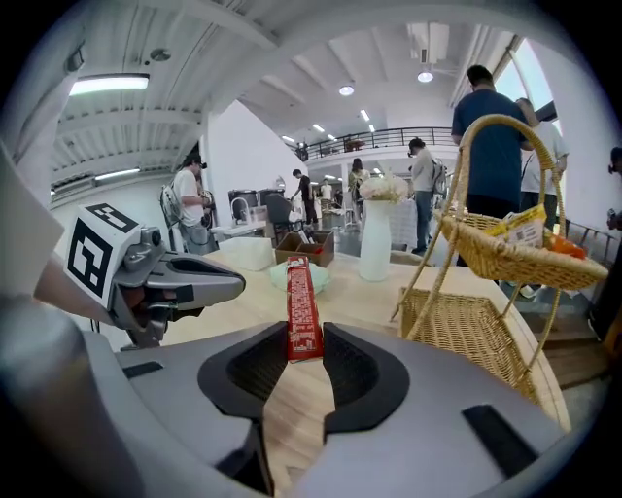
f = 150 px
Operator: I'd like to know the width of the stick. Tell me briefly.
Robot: Somewhere near 2.5 cm.
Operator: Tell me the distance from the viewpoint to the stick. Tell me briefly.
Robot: About 11.7 cm from the camera.
